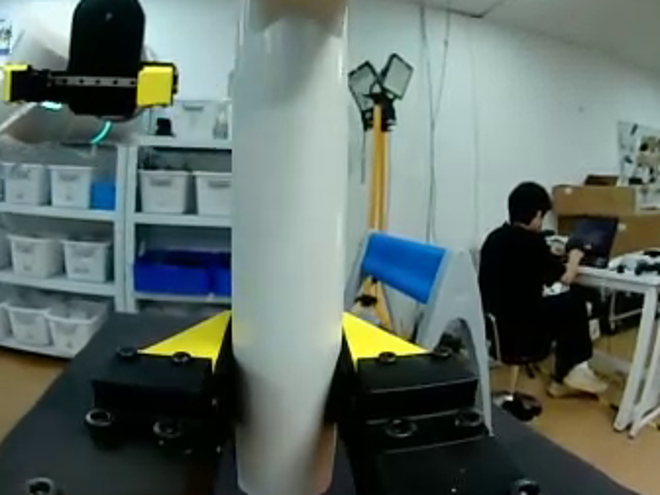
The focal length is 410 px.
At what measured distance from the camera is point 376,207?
2.268m

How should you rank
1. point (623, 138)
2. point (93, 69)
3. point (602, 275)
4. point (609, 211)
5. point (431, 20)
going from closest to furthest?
point (93, 69), point (602, 275), point (431, 20), point (609, 211), point (623, 138)

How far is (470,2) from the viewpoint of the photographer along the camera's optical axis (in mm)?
2736

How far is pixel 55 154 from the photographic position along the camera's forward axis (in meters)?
2.226

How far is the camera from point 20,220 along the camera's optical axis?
2.239m

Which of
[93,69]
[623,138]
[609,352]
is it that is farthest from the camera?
[623,138]

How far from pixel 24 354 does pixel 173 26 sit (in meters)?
2.427

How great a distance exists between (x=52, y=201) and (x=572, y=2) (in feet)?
13.195

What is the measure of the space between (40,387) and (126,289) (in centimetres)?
76.5

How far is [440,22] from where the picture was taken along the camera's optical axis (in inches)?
113.63

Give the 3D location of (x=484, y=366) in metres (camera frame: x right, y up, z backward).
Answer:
(0.186, -0.149, -0.466)

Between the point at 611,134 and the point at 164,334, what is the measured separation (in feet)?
14.462

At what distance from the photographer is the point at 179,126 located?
2119 mm

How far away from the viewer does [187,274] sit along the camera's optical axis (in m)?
2.087

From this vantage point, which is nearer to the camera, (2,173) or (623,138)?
(2,173)

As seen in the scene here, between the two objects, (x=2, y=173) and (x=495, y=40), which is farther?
(x=495, y=40)

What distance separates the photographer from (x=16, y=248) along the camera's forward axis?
1882mm

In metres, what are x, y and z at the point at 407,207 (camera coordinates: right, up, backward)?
(0.554, 0.276, -2.922)

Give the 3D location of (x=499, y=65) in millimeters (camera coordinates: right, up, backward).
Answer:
(1483, 1458, -3062)

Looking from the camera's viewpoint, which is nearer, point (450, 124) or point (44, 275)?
point (44, 275)

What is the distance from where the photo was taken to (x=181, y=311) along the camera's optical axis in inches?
95.15

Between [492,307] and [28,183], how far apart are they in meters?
2.534

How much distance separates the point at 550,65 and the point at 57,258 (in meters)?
4.223
